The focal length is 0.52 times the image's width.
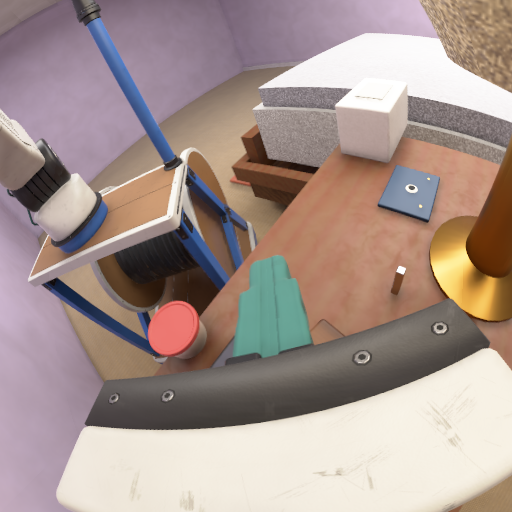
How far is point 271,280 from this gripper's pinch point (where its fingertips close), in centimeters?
2.8

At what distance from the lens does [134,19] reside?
8.284ft

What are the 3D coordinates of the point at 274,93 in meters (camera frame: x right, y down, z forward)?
(0.082, -0.723, 1.021)

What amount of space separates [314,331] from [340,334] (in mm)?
30

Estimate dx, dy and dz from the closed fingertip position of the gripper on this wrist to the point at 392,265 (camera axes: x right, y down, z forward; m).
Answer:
(0.220, 0.006, 0.250)

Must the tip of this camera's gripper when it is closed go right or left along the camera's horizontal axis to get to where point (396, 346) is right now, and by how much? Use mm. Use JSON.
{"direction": "right", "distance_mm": 23}

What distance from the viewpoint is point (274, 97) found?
1040mm

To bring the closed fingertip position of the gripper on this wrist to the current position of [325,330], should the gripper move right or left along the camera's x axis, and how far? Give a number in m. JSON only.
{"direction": "right", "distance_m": 0.070}

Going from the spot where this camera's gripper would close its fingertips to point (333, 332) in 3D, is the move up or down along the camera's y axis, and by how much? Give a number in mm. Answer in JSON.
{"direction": "down", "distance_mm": 77}

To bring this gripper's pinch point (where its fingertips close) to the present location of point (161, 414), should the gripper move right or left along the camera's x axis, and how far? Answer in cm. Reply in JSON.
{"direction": "left", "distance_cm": 3.3}

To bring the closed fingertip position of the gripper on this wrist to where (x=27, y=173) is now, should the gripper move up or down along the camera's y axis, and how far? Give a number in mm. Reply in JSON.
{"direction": "up", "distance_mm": 160}

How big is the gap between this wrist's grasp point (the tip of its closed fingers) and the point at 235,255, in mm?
827

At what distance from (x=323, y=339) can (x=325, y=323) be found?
20mm

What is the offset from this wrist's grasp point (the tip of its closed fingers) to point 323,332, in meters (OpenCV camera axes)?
(0.068, 0.077, 0.133)

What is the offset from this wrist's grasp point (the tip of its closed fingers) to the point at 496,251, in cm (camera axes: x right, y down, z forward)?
(32.8, -1.6, 10.9)

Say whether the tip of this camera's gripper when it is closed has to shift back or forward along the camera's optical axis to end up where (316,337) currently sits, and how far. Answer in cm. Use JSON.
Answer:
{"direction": "forward", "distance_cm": 13.2}

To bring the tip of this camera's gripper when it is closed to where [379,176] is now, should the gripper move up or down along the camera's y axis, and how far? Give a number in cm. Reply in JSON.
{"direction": "up", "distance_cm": 19.0}

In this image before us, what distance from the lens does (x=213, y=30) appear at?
3.58 metres

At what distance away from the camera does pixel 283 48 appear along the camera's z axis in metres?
3.67

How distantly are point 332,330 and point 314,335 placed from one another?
0.84 inches
